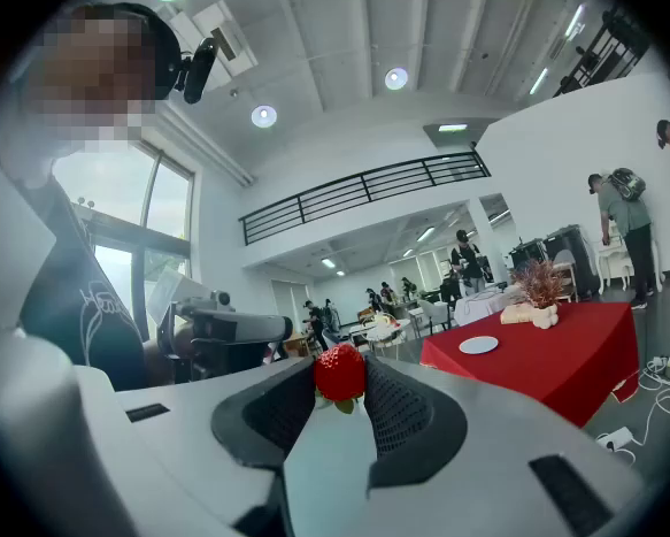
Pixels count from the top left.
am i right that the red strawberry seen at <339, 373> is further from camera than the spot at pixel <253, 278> Nope
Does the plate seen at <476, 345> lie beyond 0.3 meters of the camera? Yep
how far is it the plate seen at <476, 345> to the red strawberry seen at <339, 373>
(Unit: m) 0.73 meters
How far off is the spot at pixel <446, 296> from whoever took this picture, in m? 4.17 meters
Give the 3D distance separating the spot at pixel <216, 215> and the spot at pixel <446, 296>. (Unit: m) 5.91 meters
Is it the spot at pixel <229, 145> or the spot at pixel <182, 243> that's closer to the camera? The spot at pixel <182, 243>
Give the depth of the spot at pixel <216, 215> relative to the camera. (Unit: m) 3.24 meters
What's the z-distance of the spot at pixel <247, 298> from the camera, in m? 3.67 meters
